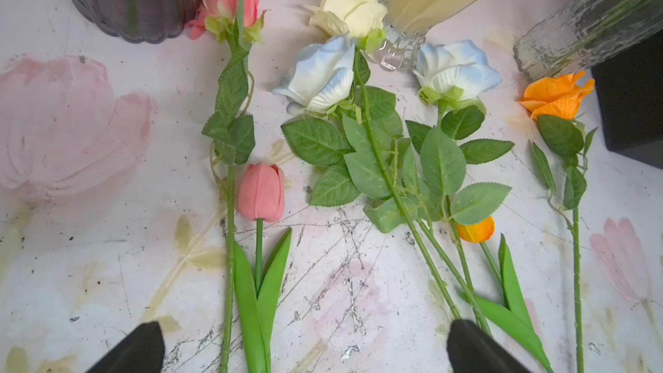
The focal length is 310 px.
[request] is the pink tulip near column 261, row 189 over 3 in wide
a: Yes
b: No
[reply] b: No
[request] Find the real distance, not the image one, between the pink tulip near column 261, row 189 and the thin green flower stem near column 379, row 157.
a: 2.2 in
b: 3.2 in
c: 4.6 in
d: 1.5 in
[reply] c: 4.6 in
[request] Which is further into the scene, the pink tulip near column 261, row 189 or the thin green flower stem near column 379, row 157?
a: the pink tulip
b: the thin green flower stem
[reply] b: the thin green flower stem
